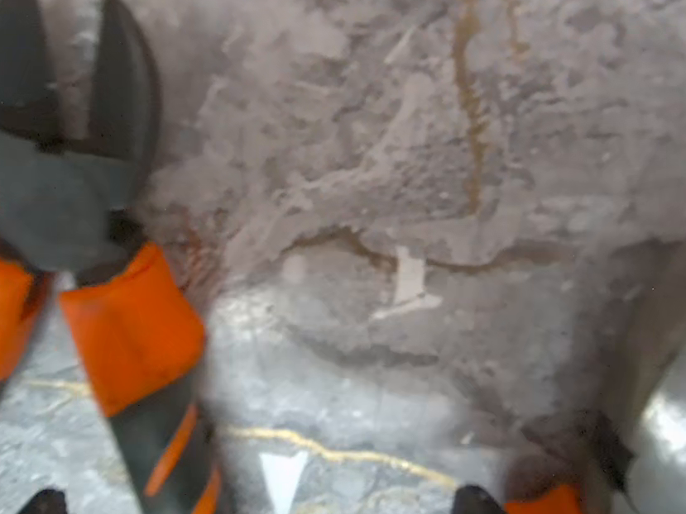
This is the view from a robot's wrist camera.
- depth separation the surface at <55, 26> to the surface at <540, 349>: 2.5 cm
- sensor-to-surface at <549, 87> distance: 8.6 cm
- camera-to-surface at <199, 57> distance: 8.3 cm
- camera-nearest of the surface at <179, 275> and the surface at <130, 66>: the surface at <130, 66>
- estimated 3D distance, the surface at <179, 275> to the surface at <55, 26>: 4.4 cm
